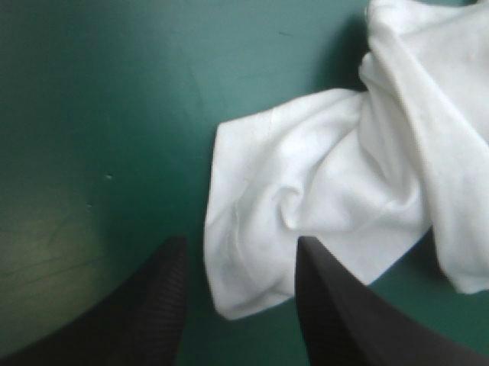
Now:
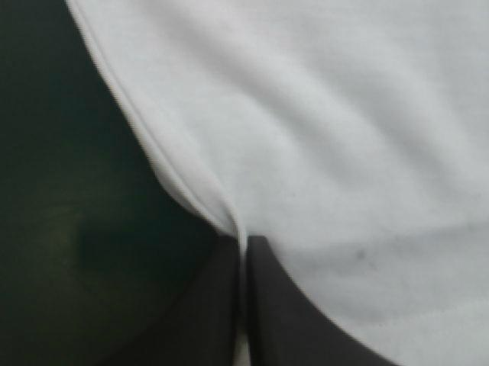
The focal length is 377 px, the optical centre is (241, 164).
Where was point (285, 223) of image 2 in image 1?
out of view
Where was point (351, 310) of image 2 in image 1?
out of view
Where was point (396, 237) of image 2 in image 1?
out of view
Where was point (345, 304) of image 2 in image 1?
out of view
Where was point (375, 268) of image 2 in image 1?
out of view
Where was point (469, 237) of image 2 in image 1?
out of view
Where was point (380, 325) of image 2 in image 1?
out of view
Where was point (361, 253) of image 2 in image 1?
out of view
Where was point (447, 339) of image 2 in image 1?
out of view
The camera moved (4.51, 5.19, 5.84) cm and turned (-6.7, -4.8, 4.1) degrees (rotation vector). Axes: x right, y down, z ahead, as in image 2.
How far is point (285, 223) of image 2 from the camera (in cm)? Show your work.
In image 1: out of view, so can't triangulate
Estimated depth ≈ 11.5 cm
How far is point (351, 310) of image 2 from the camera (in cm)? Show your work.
In image 1: out of view, so can't triangulate
Estimated depth ≈ 11.9 cm
